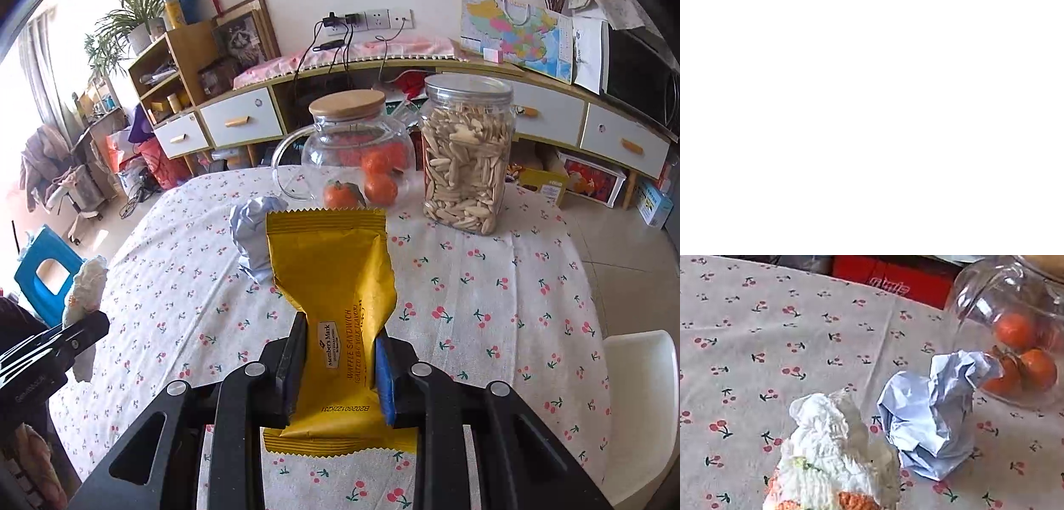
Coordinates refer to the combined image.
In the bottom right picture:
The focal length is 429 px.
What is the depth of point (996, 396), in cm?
33.8
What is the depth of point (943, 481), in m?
0.283
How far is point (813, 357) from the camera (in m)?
0.343
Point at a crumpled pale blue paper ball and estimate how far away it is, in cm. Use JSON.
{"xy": [933, 417], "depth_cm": 24.5}
